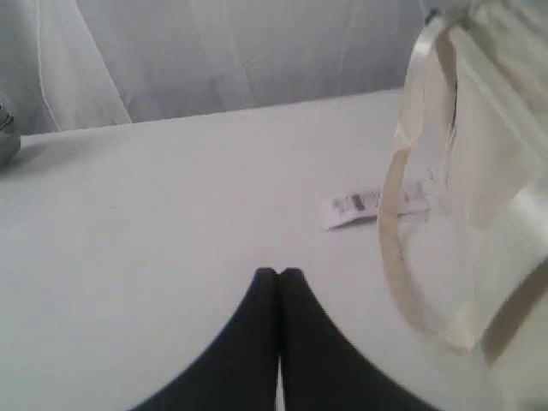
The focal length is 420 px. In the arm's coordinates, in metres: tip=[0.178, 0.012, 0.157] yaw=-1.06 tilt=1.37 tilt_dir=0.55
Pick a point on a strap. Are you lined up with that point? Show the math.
Strap: pixel (390, 216)
Where the gripper would land if lowered straight down: below the image
Error right in the image ~ 0.085 m
Error up in the image ~ 0.247 m
Image right, in the arm's axes = (cos(yaw), sin(yaw)) = (cos(-1.06), sin(-1.06)) = (0.489, -0.872)
Image up, in the arm's axes = (-sin(yaw), cos(yaw)) = (0.872, 0.489)
Move = error right * image right + error up * image up = 0.085 * (0.489, -0.872) + 0.247 * (0.872, 0.489) = (0.257, 0.047) m
New position = tip + move = (0.178, 0.012) + (0.257, 0.047) = (0.435, 0.059) m
Distance to move = sqrt(0.257**2 + 0.047**2) = 0.261 m
Lined up (within 0.02 m)? 0.261 >= 0.02, so no
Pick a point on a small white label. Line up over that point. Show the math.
Small white label: pixel (365, 205)
Where the gripper would land if lowered straight down: below the image
Error right in the image ~ 0.064 m
Error up in the image ~ 0.266 m
Image right, in the arm's axes = (cos(yaw), sin(yaw)) = (cos(-1.06), sin(-1.06)) = (0.489, -0.872)
Image up, in the arm's axes = (-sin(yaw), cos(yaw)) = (0.872, 0.489)
Move = error right * image right + error up * image up = 0.064 * (0.489, -0.872) + 0.266 * (0.872, 0.489) = (0.263, 0.074) m
New position = tip + move = (0.178, 0.012) + (0.263, 0.074) = (0.441, 0.086) m
Distance to move = sqrt(0.263**2 + 0.074**2) = 0.273 m
Lined up before moving (within 0.02 m)? 0.273 >= 0.02, so no
